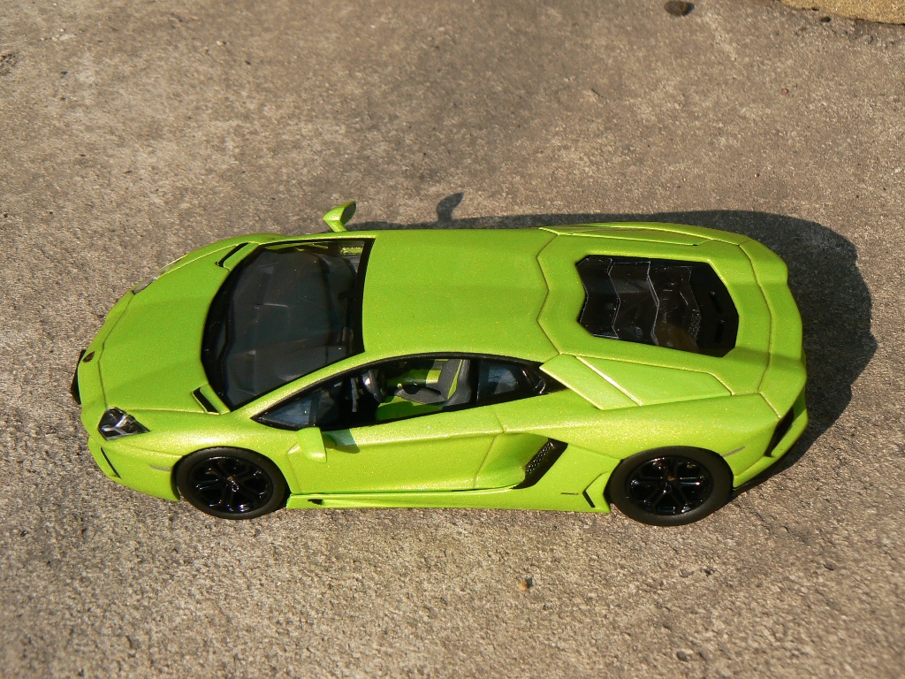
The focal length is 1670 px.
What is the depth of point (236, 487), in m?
0.430
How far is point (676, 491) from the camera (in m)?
0.424
